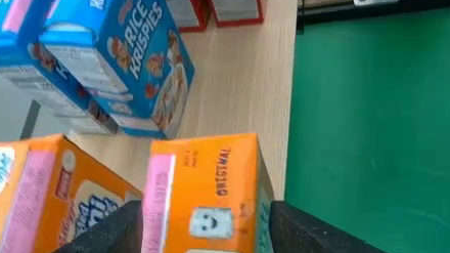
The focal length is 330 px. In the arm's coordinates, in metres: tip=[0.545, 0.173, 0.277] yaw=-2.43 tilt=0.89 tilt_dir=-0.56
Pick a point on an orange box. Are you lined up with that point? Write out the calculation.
Orange box: pixel (198, 246)
Spot straight below the gripper: (207, 214)
Gap right in the picture ≈ -0.004 m
Gap up in the picture ≈ -0.010 m
Picture right, in the arm's axes = (cos(yaw), sin(yaw)) = (cos(-2.43), sin(-2.43)) = (-0.757, -0.653)
Picture up, in the arm's axes = (-sin(yaw), cos(yaw)) = (0.653, -0.757)
Move = gap right * picture right + gap up * picture up = -0.004 * (-0.757, -0.653) + (-0.010) * (0.653, -0.757) = (-0.004, 0.010) m
Goal = tip + move = (0.545, 0.173) + (-0.004, 0.010) = (0.541, 0.183) m
Length of the move = sqrt((-0.004)^2 + 0.010^2) = 0.011 m
Lined up (within 0.02 m)? 0.011 < 0.02, so yes
